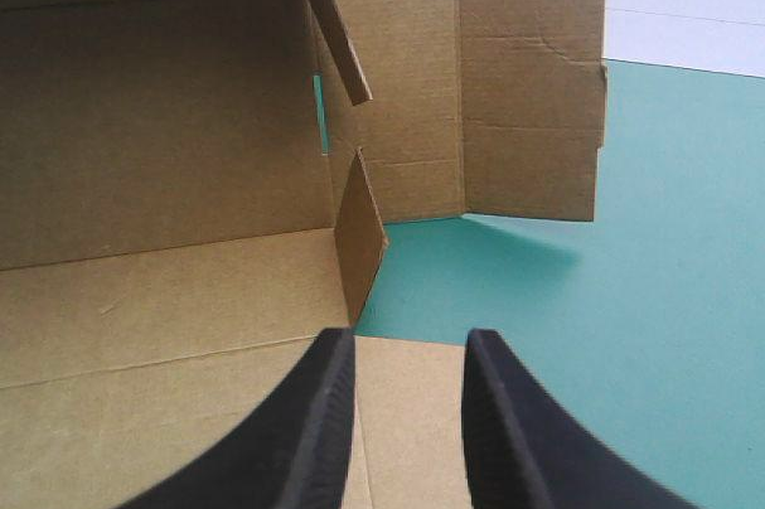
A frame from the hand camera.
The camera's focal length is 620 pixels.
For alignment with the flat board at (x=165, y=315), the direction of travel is left.
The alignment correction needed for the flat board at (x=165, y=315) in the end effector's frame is 16 centimeters to the left and 14 centimeters down.
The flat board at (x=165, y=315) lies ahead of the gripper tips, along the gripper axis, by 27 centimeters.
